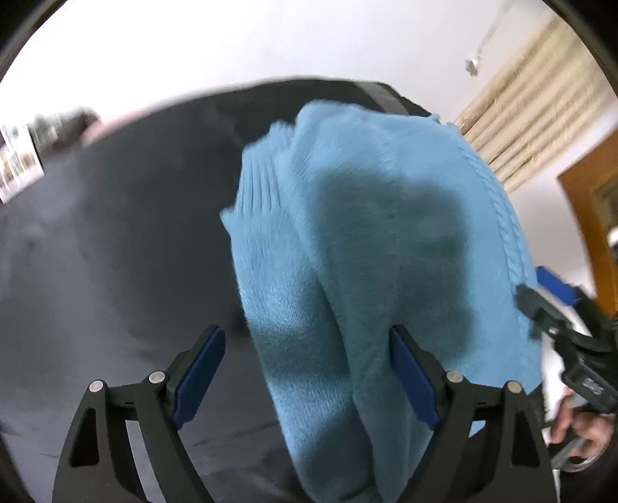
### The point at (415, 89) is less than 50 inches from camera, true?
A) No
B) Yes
B

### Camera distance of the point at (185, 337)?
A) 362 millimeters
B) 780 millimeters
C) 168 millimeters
C

